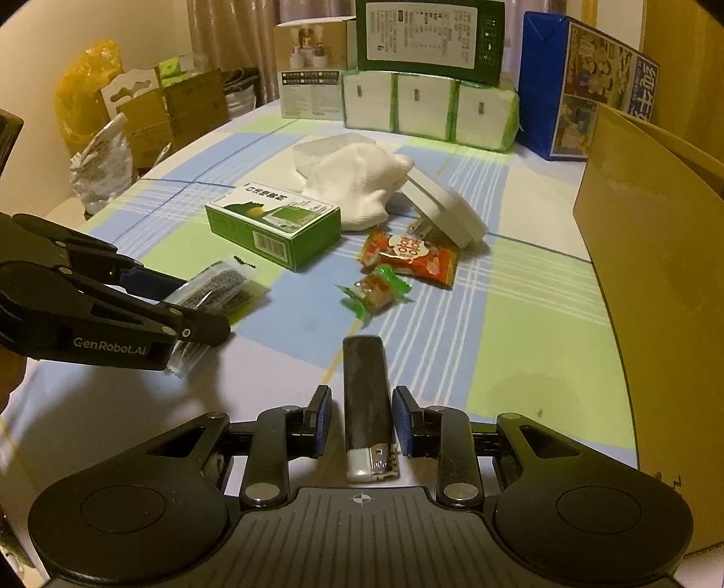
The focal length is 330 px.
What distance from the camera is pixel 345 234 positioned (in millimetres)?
279

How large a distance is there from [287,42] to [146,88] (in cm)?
118.4

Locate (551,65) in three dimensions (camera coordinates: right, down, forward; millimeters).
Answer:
(259, -336, 313)

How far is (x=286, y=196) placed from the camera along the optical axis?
273mm

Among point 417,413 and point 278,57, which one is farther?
point 278,57

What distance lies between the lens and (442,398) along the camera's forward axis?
0.571ft

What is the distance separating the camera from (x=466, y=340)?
200mm

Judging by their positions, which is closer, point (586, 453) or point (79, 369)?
point (586, 453)

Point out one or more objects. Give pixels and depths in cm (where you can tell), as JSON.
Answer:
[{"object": "cardboard box", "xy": [655, 253]}, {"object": "black lighter", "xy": [365, 393], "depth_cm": 14.6}]

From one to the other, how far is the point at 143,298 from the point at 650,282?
32.9 centimetres

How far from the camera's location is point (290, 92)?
487 millimetres

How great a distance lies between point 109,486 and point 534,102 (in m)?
0.563

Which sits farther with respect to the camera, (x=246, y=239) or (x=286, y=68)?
(x=286, y=68)

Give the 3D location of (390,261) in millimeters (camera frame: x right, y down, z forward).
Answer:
(21, -36, 237)

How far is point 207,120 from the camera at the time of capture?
1.093 m

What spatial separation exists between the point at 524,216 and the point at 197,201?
0.349 metres

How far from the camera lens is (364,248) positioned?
0.247 m

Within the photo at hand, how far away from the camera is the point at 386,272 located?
220 mm
